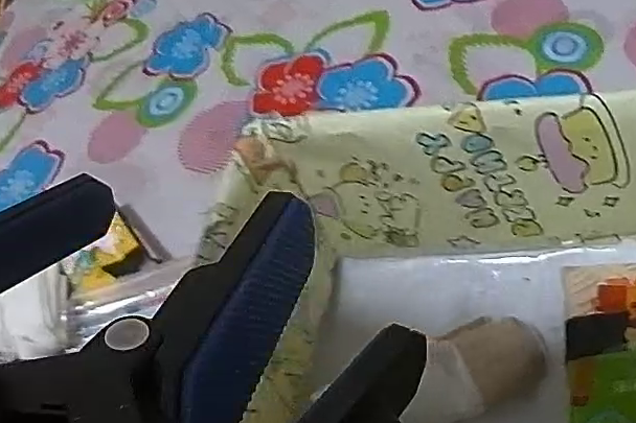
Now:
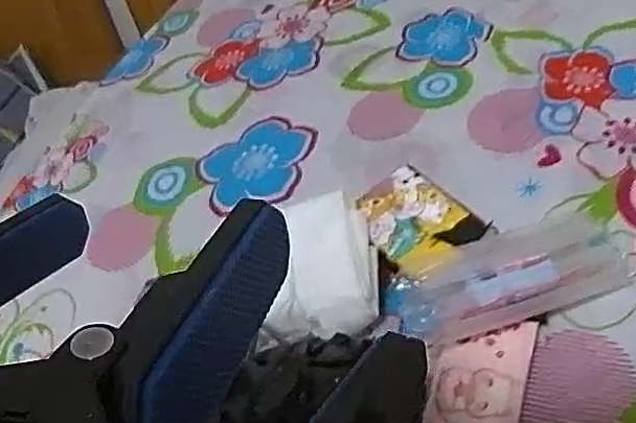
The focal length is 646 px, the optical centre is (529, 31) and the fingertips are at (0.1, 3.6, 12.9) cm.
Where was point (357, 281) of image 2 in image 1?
[42, 310]
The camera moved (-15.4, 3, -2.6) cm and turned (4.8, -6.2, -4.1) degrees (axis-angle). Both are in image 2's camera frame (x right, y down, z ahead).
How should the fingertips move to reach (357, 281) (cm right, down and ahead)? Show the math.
Match in image 1: (42, 310)
Lens distortion: too large to triangulate
Depth ≈ 27.9 cm
Right of the camera ≈ -8.1 cm
Down from the camera ≈ 11.7 cm
Offset = (right, down, depth) − fingertips = (-8.1, 11.7, 27.9) − (0.1, 3.6, 12.9) = (-8.2, 8.1, 15.0) cm
Would the fingertips close on that exact spot? no
